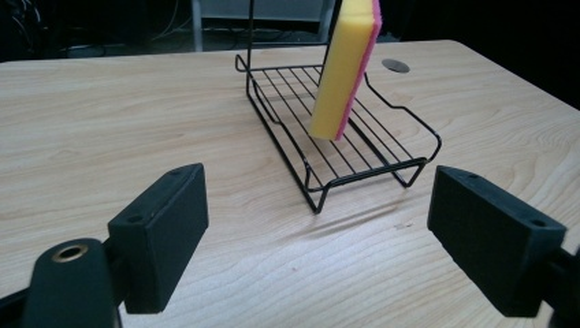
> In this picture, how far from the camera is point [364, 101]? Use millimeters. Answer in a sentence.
It's about 410 millimeters away.
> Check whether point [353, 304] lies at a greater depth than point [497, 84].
No
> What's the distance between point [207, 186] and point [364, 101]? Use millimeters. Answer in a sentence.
I get 252 millimeters.
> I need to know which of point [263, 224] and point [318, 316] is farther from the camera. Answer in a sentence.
Point [263, 224] is further away.
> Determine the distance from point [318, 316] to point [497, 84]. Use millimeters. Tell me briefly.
About 538 millimeters.
